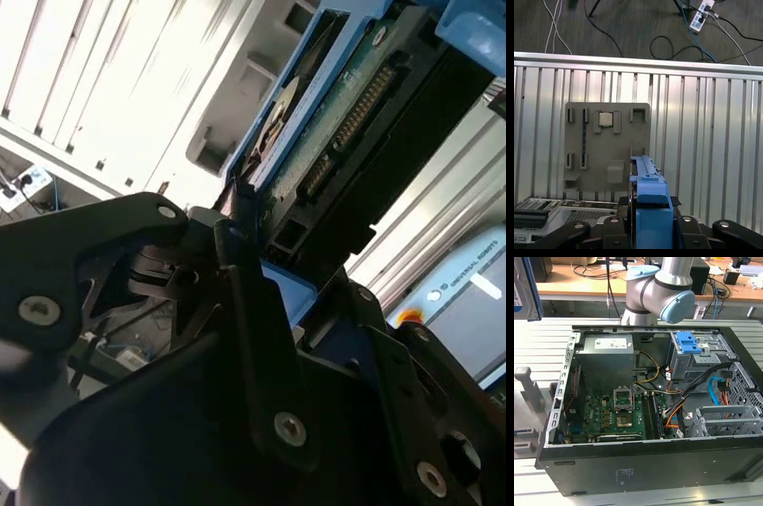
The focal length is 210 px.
**Question:** the disk at pixel x=647, y=194 further than 0.3 m from cam
**Answer:** no

**Question:** the spot at x=567, y=47 further than 0.9 m from cam
**Answer:** yes

**Question:** the grey slotted stand at pixel x=591, y=171 further than 0.3 m from cam
**Answer:** yes

**Question:** the spot at x=597, y=124 further than 1 m from cam
**Answer:** no

**Question:** the spot at x=718, y=19 further than 0.8 m from cam
**Answer:** yes

**Question:** the spot at x=573, y=166 further than 0.9 m from cam
**Answer:** no

**Question:** How far is the spot at x=647, y=47 from where the picture was taken, in meters? Leave out the unit.
**Answer:** 1.381

